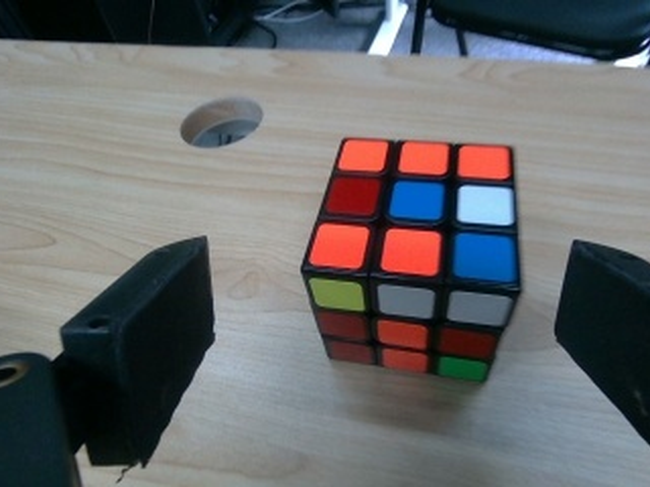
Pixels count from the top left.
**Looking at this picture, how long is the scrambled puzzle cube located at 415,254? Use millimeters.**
76 millimeters

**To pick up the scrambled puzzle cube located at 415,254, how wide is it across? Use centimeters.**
5.4 centimeters

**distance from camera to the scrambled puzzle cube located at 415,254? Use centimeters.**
11.5 centimeters

